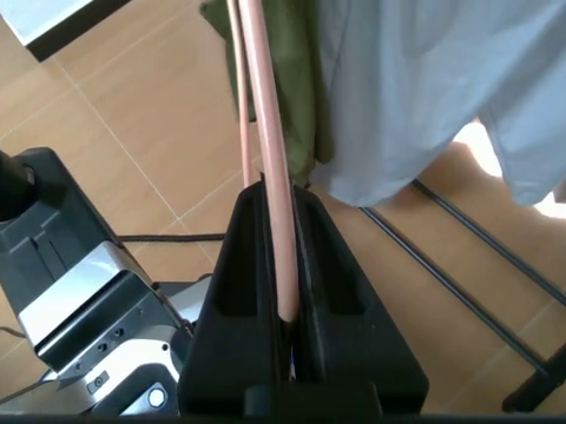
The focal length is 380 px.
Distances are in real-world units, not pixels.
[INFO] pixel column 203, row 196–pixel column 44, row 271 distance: 77.2 cm
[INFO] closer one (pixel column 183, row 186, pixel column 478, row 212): Pixel column 478, row 212
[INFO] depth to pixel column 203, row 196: 120.6 cm
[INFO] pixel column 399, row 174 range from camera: 79.0 cm
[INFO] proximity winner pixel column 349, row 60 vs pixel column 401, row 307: Pixel column 349, row 60
